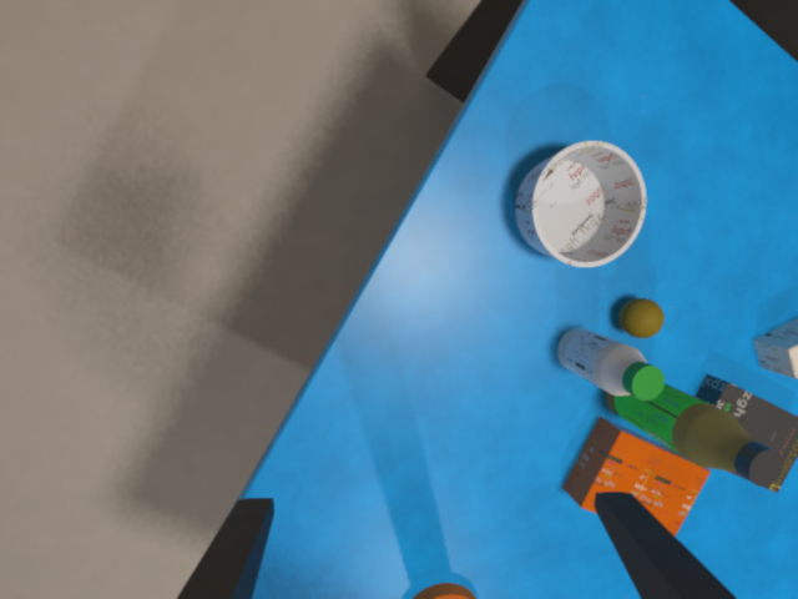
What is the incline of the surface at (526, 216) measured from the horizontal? 83°
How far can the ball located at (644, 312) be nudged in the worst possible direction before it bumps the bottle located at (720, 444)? 41 mm
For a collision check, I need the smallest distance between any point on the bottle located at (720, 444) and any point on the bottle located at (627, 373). 32 mm
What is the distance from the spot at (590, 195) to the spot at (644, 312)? 126 mm
